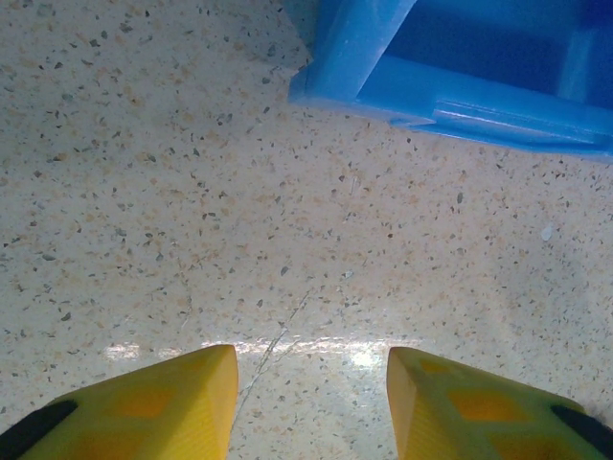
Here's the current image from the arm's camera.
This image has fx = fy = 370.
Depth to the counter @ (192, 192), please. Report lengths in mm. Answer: 153
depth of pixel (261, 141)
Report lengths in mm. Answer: 155
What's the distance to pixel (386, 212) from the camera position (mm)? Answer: 178
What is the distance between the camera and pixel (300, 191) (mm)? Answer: 165
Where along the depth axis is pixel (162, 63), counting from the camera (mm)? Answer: 139
